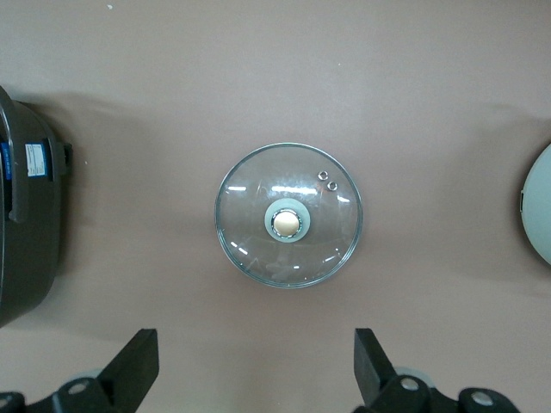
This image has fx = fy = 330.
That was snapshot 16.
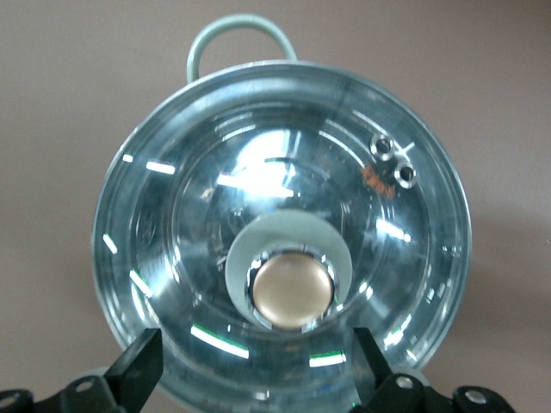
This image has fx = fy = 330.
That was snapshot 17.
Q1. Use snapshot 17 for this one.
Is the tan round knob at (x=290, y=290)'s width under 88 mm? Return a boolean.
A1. true

